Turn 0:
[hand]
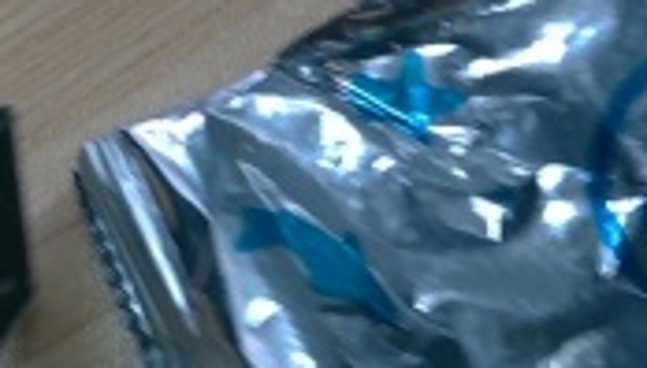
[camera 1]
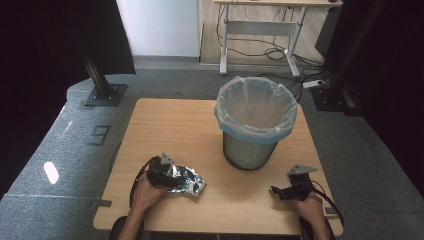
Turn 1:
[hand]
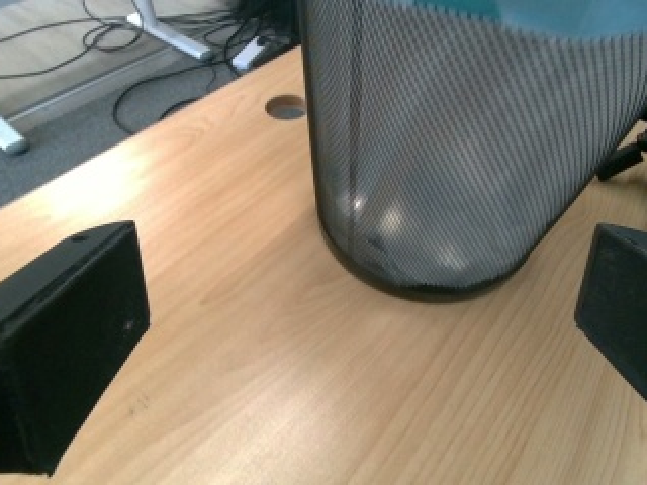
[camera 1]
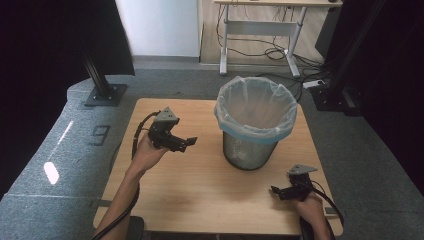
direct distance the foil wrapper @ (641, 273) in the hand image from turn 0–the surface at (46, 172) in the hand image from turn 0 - 0.077 meters
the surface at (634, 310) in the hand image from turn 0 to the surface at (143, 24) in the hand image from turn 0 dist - 0.077 meters
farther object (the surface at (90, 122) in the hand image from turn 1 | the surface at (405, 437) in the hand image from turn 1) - the surface at (90, 122) in the hand image from turn 1
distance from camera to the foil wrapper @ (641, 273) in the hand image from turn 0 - 0.090 meters
